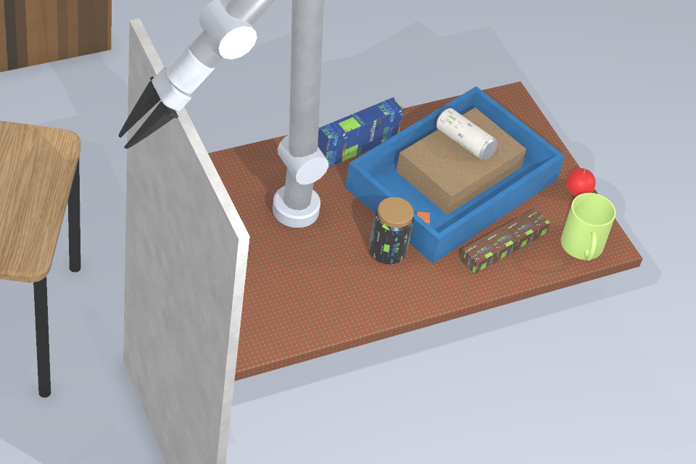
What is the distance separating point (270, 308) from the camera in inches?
123.56

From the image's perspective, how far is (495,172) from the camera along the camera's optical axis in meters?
3.39

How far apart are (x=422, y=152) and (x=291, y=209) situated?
314 millimetres

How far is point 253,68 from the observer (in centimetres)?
454.7

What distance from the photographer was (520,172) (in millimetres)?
3454

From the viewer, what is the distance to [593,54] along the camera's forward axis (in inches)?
187.06

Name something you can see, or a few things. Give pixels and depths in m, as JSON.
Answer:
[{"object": "jar", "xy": [391, 230], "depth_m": 3.164}, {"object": "can", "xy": [467, 134], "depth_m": 3.368}]

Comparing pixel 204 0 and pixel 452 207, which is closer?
pixel 452 207

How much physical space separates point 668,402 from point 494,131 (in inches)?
36.63

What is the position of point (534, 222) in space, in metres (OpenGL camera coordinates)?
(0.382, 0.020, -3.319)

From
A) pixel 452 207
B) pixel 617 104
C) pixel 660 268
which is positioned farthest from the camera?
pixel 617 104

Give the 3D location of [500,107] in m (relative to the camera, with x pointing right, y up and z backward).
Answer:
(0.327, 0.266, -3.474)

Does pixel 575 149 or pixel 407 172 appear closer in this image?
pixel 407 172

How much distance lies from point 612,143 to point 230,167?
4.958ft

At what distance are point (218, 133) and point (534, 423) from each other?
118.8cm

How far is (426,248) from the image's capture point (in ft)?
10.66

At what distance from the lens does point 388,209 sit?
3.17 m

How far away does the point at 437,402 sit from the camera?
3.87m
